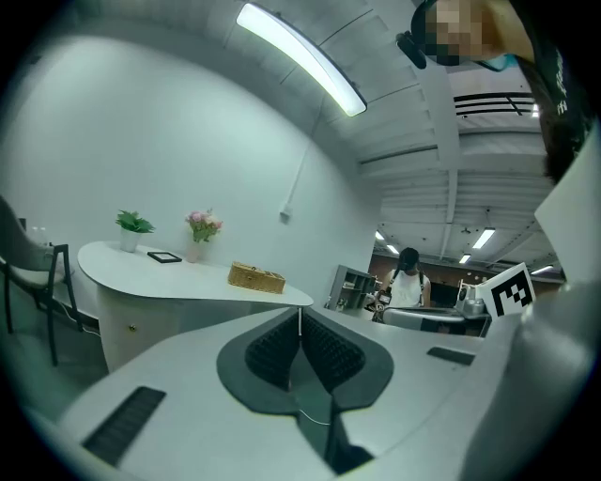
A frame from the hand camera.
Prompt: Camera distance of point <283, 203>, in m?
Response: 1.258 metres.

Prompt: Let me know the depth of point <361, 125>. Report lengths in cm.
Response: 145.5 centimetres.

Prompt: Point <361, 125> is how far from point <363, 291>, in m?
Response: 2.483 metres.

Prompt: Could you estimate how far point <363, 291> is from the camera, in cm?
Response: 219.7 centimetres.

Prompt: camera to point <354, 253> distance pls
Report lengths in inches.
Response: 82.5 inches.

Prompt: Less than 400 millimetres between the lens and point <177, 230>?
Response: Nope.

